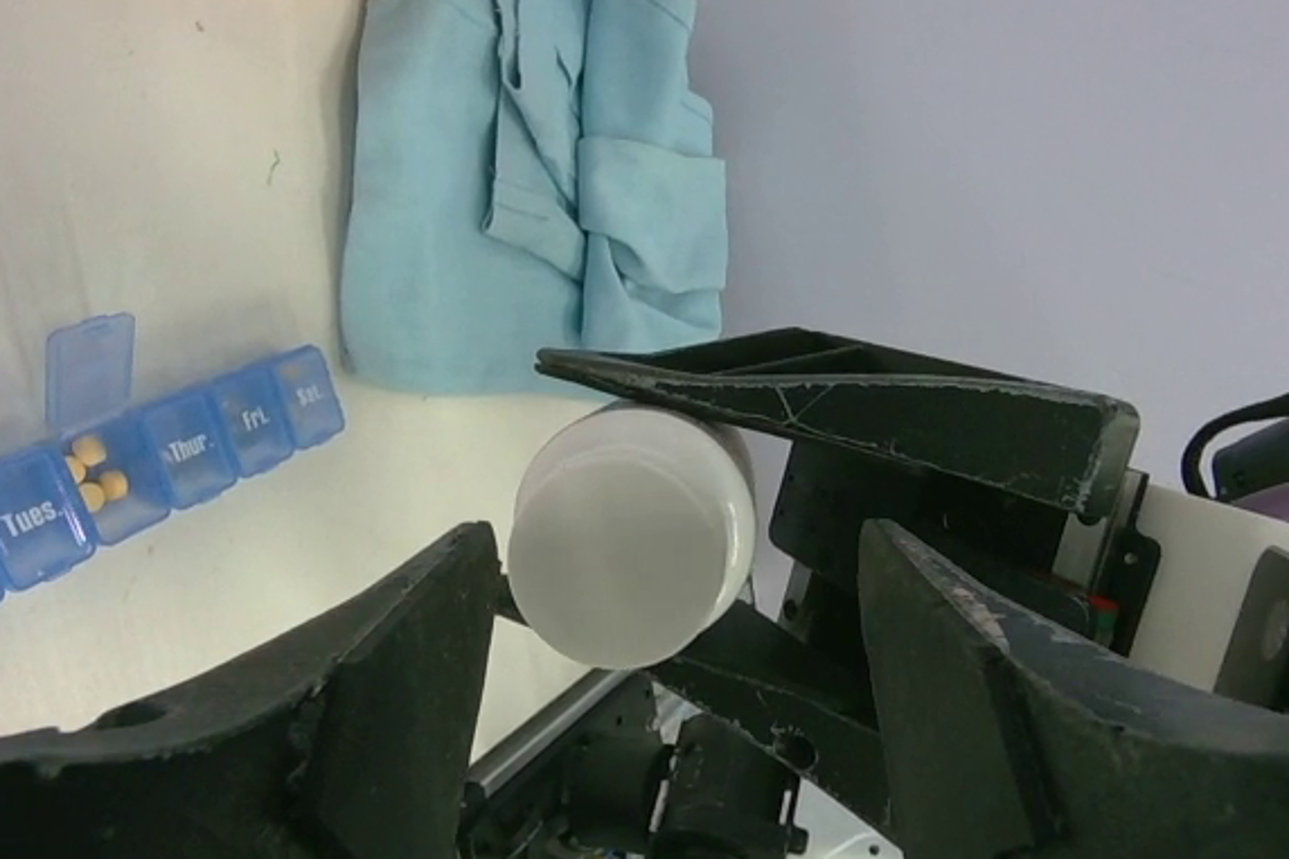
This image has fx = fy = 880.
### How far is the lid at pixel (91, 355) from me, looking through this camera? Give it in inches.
Roughly 10.5 in from the viewpoint.

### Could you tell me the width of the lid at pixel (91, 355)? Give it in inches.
Close to 1.0 in.

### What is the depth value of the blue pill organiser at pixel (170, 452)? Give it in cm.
Maybe 30.5 cm.

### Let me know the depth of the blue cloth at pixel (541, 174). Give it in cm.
53.2 cm.

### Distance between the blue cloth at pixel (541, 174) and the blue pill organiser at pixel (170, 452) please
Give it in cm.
Just about 29.3 cm.

